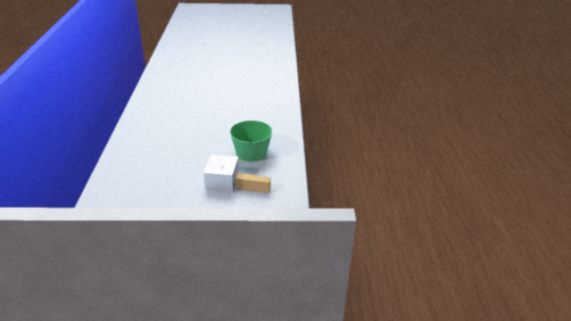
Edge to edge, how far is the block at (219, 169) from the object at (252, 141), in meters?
roughly 0.045 m

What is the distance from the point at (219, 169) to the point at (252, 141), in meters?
roughly 0.201 m

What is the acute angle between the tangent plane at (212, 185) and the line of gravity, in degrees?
roughly 0 degrees

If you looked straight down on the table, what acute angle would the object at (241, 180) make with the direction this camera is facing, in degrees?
roughly 80 degrees

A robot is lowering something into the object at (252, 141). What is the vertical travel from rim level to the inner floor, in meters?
roughly 0.061 m

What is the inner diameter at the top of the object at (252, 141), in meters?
roughly 0.103 m

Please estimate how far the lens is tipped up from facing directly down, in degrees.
roughly 55 degrees

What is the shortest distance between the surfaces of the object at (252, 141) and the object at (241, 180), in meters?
roughly 0.084 m

